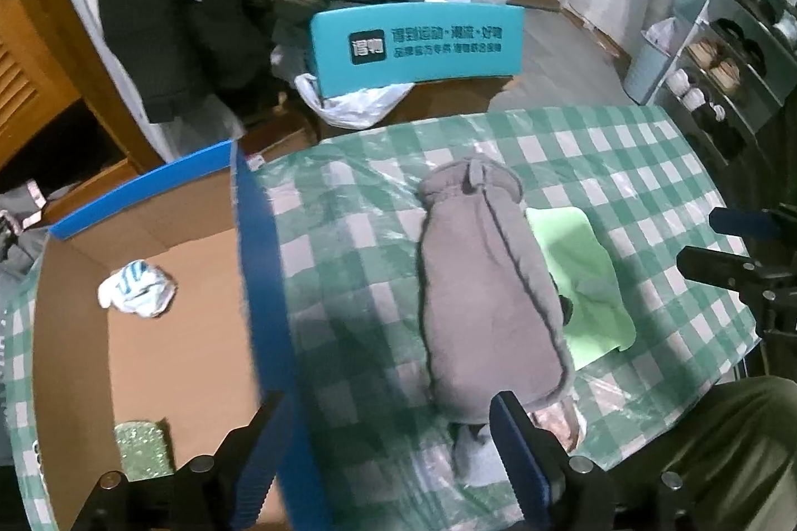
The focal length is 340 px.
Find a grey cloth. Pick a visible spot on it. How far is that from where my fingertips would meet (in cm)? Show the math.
Where the fingertips would meet: pixel (389, 394), depth ≈ 13.1 cm
Grey cloth: pixel (492, 312), depth ≈ 22.6 cm
Forward = object depth − fingertip depth = 22.6 − 13.1 = 9.5 cm
Right of the fingertips ≈ 7.0 cm
Down from the fingertips ≈ -2.9 cm
Straight-line distance = √(forward² + right² + down²) = √(9.5² + 7.0² + (-2.9)²) = 12.2 cm
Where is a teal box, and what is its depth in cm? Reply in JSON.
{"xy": [375, 45], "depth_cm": 38.2}
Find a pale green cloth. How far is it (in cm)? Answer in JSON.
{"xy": [580, 264], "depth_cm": 31.4}
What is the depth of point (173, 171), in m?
0.215
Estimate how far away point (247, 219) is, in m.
0.215
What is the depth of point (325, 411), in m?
0.264
